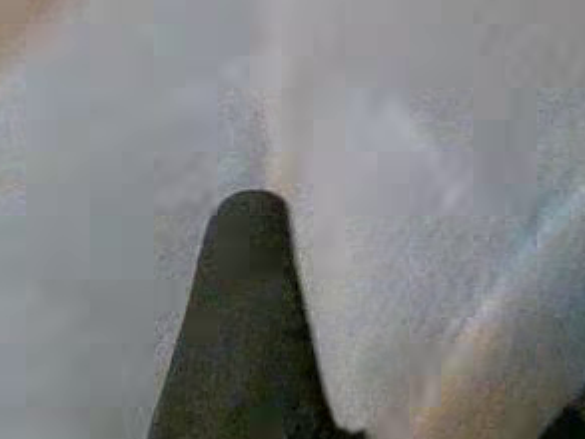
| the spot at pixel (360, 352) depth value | 6 centimeters |
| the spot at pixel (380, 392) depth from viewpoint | 6 centimeters |
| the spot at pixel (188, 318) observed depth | 7 centimeters |
